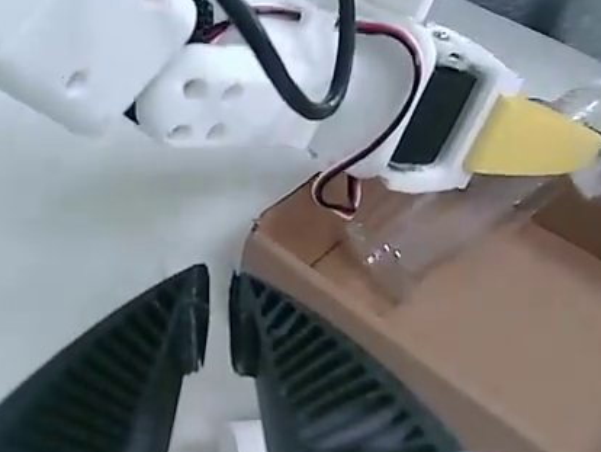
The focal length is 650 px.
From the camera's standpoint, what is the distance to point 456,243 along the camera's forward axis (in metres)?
0.308

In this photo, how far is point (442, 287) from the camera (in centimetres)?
28.9

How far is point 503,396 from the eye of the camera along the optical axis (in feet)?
0.832

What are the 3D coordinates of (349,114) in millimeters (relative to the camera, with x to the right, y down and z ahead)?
(14, -31, 183)

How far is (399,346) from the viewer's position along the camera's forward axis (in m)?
0.189

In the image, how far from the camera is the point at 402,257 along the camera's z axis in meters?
0.296

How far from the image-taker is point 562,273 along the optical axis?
0.306m

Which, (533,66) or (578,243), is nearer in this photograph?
(578,243)

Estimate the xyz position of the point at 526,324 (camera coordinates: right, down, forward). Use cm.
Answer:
(9.3, 4.1, 28.1)

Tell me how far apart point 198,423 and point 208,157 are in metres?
0.149

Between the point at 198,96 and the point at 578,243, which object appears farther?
the point at 578,243

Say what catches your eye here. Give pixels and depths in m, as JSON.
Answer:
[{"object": "box", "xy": [511, 324], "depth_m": 0.279}, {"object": "held bottle", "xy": [446, 228], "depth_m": 0.308}]

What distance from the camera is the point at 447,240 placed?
0.307 m

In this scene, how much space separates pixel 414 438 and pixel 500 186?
24.5cm

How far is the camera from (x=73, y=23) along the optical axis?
0.121m

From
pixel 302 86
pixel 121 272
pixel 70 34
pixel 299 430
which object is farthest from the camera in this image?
pixel 121 272

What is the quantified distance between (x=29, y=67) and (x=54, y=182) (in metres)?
0.192

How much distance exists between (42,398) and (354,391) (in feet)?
0.147
